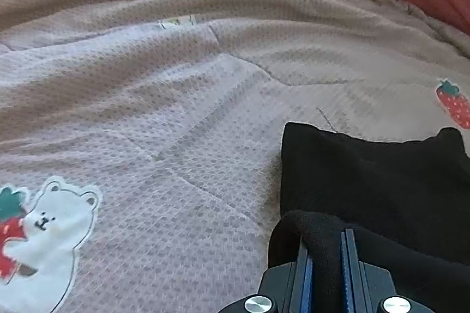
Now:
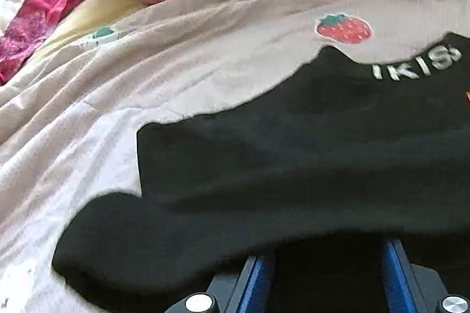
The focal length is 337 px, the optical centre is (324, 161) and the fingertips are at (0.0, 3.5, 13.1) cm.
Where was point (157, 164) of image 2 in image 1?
[298, 173]
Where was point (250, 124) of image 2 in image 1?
[393, 180]
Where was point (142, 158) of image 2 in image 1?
[285, 155]
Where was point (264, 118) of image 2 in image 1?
[401, 178]
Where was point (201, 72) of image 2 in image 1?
[337, 73]
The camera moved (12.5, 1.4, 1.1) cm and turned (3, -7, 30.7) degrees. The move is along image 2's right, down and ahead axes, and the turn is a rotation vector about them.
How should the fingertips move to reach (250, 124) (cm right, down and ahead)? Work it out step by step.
In image 1: (393, 180)
Lens distortion: small
With the camera's turn undone = (393, 180) rotated by (-3, 7, -30.7) degrees = (440, 148)
Parallax in x = 440 - 250 = 190 px
Pixels from centre = 440 - 324 = 116 px
Depth = (focal length * move right - pixels from centre * move ahead) / parallax = (337 * 12.5 - 116 * 1.1) / 190 = (4212.5 - 127.6) / 190 = 4084.9 / 190 = 21.5 cm
Right of the camera = (x - centre x) * depth / focal length = (250 - 324) * 21.5 / 337 = -4.7 cm
Down from the camera = (y - centre y) * depth / focal length = (124 - 161) * 21.5 / 337 = -2.4 cm
From the fingertips = (right, down, depth) - fingertips = (-4.7, -2.4, 21.5) - (0.0, 3.5, 13.1) = (-4.7, -5.9, 8.4) cm
Would the fingertips close on that exact spot? no
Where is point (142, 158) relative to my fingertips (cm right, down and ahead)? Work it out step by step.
In image 1: (285, 155)
Lens distortion: too large to triangulate
Depth by eye ≈ 18.9 cm
Right of the camera ≈ -11.4 cm
Down from the camera ≈ -0.2 cm
From the fingertips = (right, down, depth) - fingertips = (-11.4, -0.2, 18.9) - (0.0, 3.5, 13.1) = (-11.4, -3.7, 5.8) cm
Would the fingertips close on that exact spot? no
